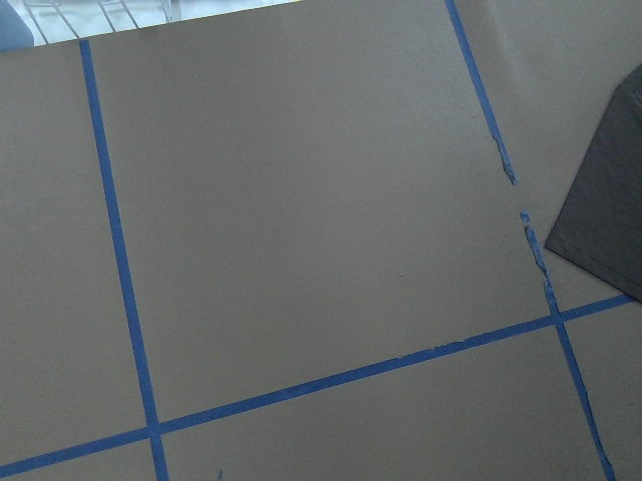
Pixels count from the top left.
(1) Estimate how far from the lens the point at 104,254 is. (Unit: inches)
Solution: ~17.6 inches
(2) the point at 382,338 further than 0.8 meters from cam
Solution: nope
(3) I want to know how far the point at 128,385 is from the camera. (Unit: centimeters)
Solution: ~42.6 centimeters
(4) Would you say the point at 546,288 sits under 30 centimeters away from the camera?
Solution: nope
